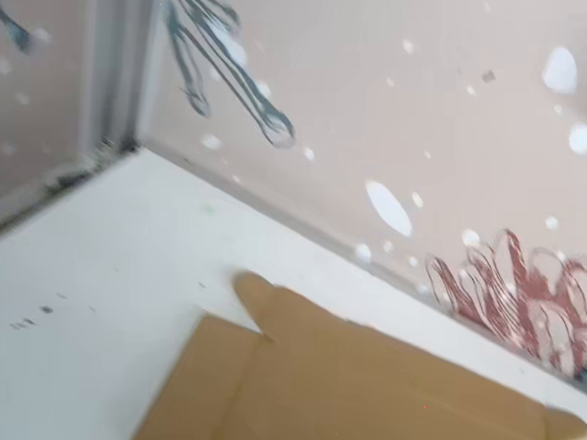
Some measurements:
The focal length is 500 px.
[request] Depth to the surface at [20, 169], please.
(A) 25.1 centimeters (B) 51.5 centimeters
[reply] B
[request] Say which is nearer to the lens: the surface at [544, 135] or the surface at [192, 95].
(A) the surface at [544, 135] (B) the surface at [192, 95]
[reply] A
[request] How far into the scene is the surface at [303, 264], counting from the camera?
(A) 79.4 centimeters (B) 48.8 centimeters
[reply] B
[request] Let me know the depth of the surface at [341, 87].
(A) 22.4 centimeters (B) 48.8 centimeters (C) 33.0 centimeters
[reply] B
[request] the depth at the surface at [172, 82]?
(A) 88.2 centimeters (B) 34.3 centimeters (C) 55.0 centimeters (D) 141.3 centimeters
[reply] C
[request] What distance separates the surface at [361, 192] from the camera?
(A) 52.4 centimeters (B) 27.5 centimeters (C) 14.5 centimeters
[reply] A
